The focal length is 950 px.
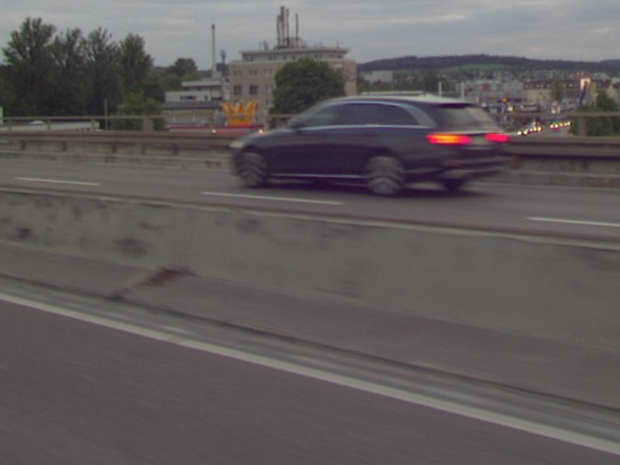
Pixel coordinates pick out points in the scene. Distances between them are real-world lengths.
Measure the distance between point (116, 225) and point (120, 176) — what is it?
11.4 m

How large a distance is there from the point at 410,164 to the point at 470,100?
125 centimetres

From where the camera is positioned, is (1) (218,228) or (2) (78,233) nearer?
(1) (218,228)

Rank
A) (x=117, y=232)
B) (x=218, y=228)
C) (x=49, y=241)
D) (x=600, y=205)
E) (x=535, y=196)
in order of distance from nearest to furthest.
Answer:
(x=218, y=228), (x=117, y=232), (x=49, y=241), (x=600, y=205), (x=535, y=196)

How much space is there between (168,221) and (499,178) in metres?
5.65

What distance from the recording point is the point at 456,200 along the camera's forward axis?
1284 centimetres

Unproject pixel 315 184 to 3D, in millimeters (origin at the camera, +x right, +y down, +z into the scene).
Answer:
(109, -733, 14779)

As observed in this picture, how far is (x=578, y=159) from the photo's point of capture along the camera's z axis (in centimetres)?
1300

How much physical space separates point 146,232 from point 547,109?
6740 mm

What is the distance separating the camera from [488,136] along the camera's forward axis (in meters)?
12.5

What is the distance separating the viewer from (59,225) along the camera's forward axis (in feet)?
31.0

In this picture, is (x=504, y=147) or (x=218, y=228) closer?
(x=218, y=228)

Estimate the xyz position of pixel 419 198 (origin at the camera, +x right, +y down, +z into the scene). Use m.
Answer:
(1.59, -0.49, 13.71)

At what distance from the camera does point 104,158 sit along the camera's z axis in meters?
24.7

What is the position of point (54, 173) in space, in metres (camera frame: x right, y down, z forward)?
(-5.66, -1.32, 21.43)

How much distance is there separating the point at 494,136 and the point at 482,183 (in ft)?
2.17

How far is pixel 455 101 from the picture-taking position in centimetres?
1318

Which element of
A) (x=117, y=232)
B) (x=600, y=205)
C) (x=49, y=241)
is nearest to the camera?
(x=117, y=232)

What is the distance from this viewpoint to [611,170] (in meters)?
15.3

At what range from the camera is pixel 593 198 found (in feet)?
43.4

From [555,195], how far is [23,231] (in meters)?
7.68

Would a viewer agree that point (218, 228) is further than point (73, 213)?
No

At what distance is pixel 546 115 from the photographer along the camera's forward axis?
12.8m
